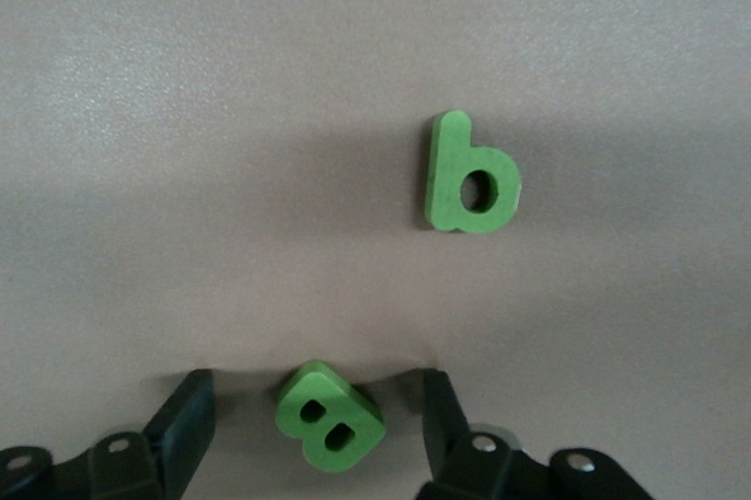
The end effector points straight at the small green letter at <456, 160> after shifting 3.9 cm right and 8.2 cm up.
